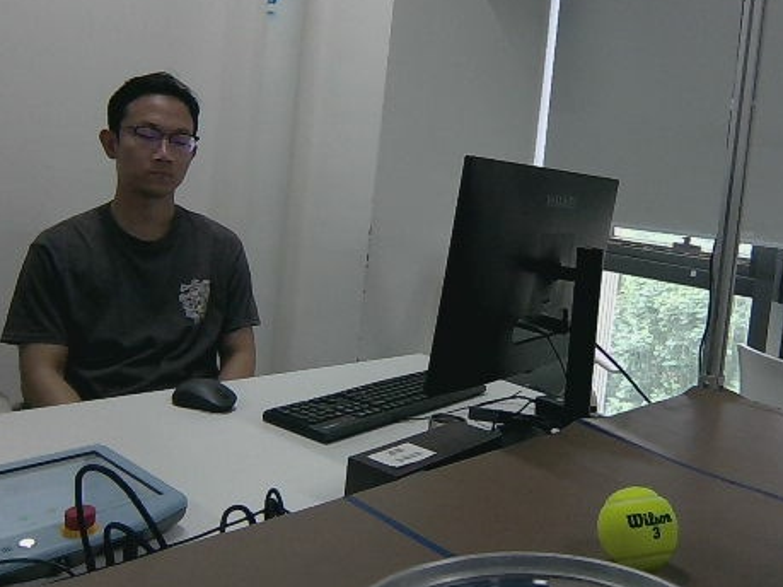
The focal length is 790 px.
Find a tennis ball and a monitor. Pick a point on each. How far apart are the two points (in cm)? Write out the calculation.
Tennis ball: at (635, 526), depth: about 66.0 cm
Monitor: at (517, 314), depth: about 115.7 cm
Difference across the image: about 14.0 cm
Depth difference = 115.7 - 66.0 = 49.7 cm
Straight-line distance = sqrt(difference across the image^2 + depth difference^2) = sqrt(14.0^2 + 49.7^2) = 51.6 cm
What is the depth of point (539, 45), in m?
2.85
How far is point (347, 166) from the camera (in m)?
2.38
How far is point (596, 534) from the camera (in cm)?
73.8
